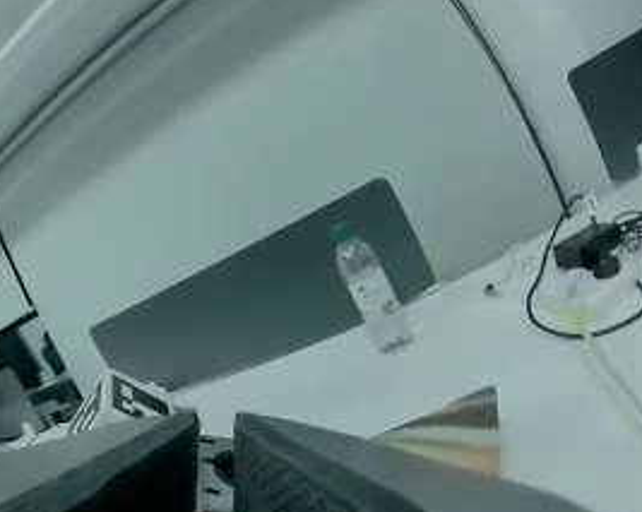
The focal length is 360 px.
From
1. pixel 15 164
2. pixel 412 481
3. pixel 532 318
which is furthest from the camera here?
pixel 15 164

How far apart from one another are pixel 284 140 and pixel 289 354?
0.552m

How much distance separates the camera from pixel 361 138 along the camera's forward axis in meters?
0.941

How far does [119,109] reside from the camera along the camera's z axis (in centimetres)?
95.4

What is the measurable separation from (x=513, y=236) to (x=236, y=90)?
2.760 ft

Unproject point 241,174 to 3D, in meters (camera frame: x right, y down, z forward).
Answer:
(-0.214, -0.228, 0.976)

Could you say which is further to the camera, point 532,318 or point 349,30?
point 349,30

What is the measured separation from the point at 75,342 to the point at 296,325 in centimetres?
93.8

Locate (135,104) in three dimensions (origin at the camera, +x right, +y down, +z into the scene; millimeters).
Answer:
(-545, -469, 948)

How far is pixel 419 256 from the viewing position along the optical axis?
728 mm

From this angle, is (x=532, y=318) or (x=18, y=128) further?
(x=18, y=128)

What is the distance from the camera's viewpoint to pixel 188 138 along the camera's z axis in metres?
0.962

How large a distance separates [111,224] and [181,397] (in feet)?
2.009

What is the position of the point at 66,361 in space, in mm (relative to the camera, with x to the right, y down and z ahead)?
(-963, 436, 1154)

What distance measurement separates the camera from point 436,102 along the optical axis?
35.90 inches

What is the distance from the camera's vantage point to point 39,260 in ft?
3.533

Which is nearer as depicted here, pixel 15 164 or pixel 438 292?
pixel 438 292

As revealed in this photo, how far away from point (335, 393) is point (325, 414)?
5.0cm

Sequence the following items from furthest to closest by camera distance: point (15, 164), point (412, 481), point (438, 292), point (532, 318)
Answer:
1. point (15, 164)
2. point (438, 292)
3. point (532, 318)
4. point (412, 481)

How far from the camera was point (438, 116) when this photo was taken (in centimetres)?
92.0

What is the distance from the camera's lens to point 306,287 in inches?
29.67

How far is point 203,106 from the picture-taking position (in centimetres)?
94.2

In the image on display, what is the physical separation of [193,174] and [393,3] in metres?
0.726
